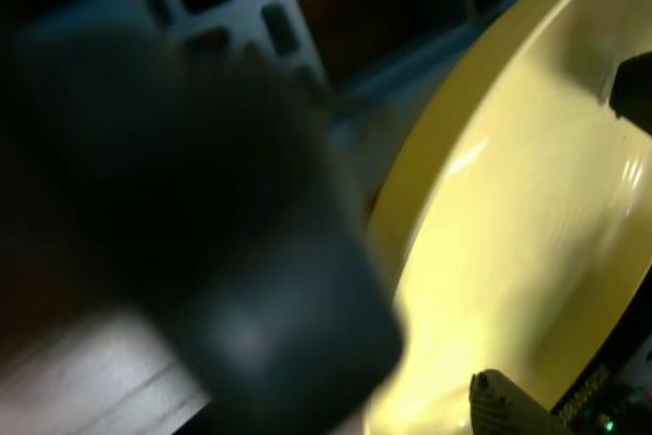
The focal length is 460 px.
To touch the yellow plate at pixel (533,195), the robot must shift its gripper 5.8 centimetres right, 1.5 centimetres up and 7.5 centimetres forward.
